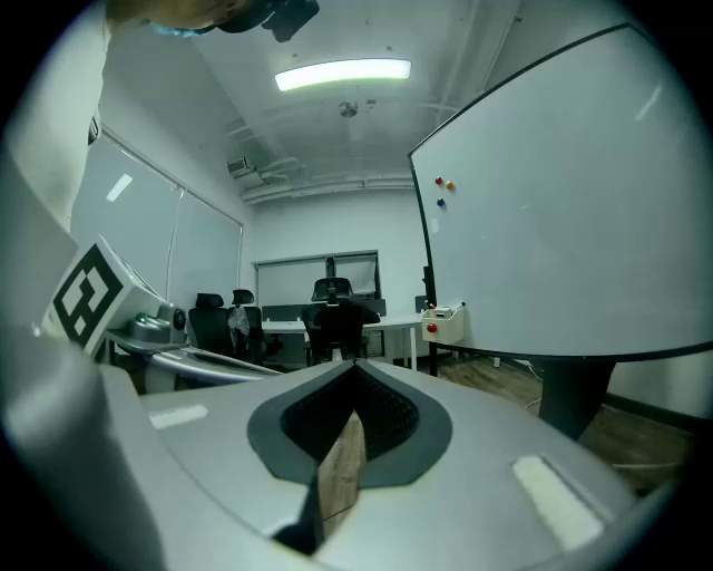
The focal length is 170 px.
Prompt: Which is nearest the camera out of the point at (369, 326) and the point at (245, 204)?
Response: the point at (369, 326)

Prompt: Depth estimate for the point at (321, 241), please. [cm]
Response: 257 cm

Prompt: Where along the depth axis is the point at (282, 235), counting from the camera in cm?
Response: 259 cm

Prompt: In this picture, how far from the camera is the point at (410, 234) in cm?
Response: 254 cm

